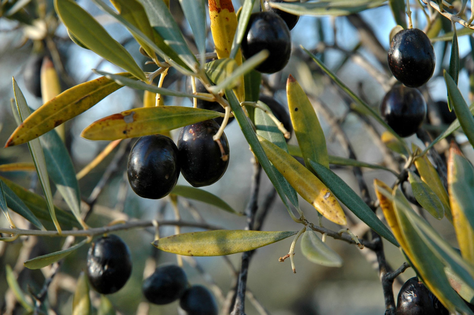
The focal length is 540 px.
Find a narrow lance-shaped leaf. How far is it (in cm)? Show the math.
Position in the image: (37, 155)
Endpoints: (14, 79), (59, 231)
Span in the image = √((59 − 14)² + (231 − 79)²) = 159 px
True span ≈ 5.1 cm
Distance from the camera = focal length × true span ÷ span in the image = 540 × 5.1 ÷ 159 = 17.3 cm
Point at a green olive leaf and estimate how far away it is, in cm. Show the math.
Position in the image: (219, 242)
Endpoints: (155, 245), (296, 232)
Span in the image = √((296 − 155)² + (245 − 232)²) = 142 px
True span ≈ 4.1 cm
Distance from the camera = focal length × true span ÷ span in the image = 540 × 4.1 ÷ 142 = 15.6 cm
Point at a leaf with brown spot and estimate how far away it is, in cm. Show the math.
Position in the image: (64, 108)
Endpoints: (5, 145), (129, 73)
Span in the image = √((129 − 5)² + (145 − 73)²) = 143 px
True span ≈ 4.1 cm
Distance from the camera = focal length × true span ÷ span in the image = 540 × 4.1 ÷ 143 = 15.5 cm
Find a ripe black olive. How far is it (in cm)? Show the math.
Position in the image: (202, 153)
Endpoints: (199, 122), (205, 185)
Span in the image = √((205 − 199)² + (185 − 122)²) = 63 px
True span ≈ 1.9 cm
Distance from the camera = focal length × true span ÷ span in the image = 540 × 1.9 ÷ 63 = 16.3 cm
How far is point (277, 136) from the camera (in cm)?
17.0
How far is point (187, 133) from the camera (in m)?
0.159
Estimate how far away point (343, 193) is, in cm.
15.9
